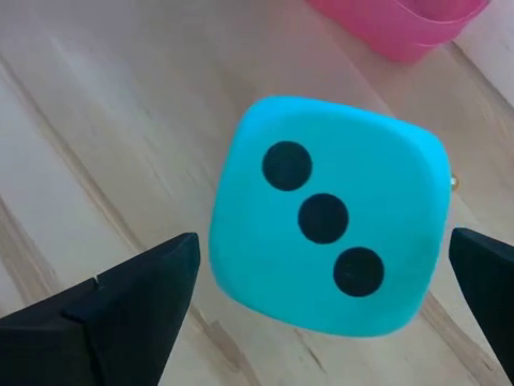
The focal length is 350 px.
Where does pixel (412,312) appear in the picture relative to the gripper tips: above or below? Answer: Below
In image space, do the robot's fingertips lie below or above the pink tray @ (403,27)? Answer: Below
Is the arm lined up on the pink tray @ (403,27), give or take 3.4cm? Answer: Nope
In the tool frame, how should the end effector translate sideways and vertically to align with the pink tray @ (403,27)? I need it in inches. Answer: 1.2in to the right, 2.7in up
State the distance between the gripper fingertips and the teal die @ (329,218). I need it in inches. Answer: Approximately 0.5in
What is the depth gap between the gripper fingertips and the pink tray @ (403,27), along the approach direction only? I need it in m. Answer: Approximately 0.060m
